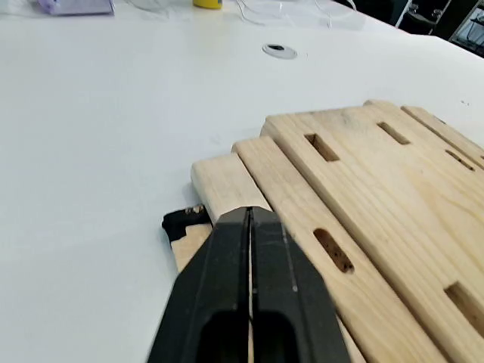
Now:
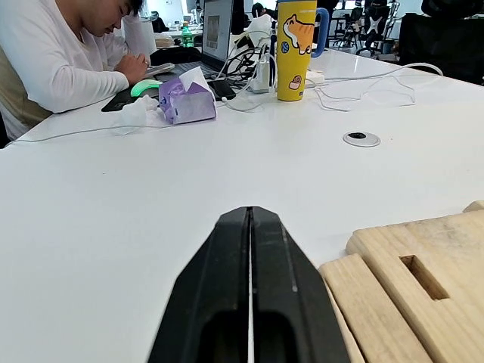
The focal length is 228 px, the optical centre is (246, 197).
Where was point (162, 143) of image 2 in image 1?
[35, 34]
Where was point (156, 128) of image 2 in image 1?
[27, 17]
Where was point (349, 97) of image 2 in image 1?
[271, 13]
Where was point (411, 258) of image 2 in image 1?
[313, 136]
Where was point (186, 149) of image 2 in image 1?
[71, 42]
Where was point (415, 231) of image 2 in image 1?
[318, 117]
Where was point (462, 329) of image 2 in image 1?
[348, 180]
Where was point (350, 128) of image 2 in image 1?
[270, 41]
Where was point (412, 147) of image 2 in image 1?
[323, 62]
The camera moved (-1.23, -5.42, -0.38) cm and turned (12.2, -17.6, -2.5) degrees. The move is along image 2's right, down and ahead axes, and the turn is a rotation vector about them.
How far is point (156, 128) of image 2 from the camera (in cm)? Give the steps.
In image 1: (27, 17)
Lens distortion: too large to triangulate
Estimated depth ≈ 47.5 cm
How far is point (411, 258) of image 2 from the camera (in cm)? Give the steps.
In image 1: (313, 136)
Lens distortion: small
With the camera's turn undone = (313, 136) rotated by (-12.2, 17.6, 2.5) degrees = (398, 186)
Parallax in y = 186 − 258 = -72 px
Pixels from centre = 186 − 197 = -11 px
Depth = (focal length × move down − pixels from centre × move ahead) / parallax = (228 × (-5.42) − (-11) × (-0.38)) / (-72) = (-1235.76 − 4.18) / (-72) = -1239.94 / (-72) = 17.2 cm
